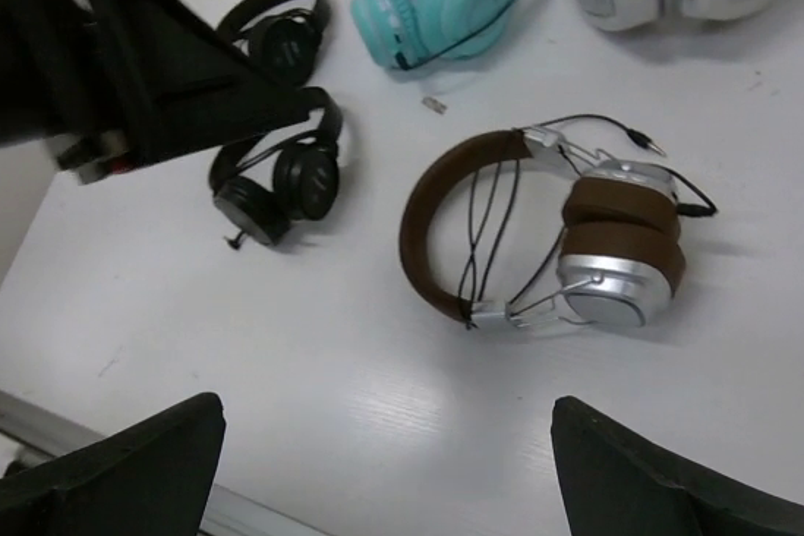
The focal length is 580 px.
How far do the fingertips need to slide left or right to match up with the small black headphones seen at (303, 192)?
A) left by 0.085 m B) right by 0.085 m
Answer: A) left by 0.085 m
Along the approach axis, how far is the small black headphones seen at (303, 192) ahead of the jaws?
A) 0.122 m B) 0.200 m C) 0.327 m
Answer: C) 0.327 m
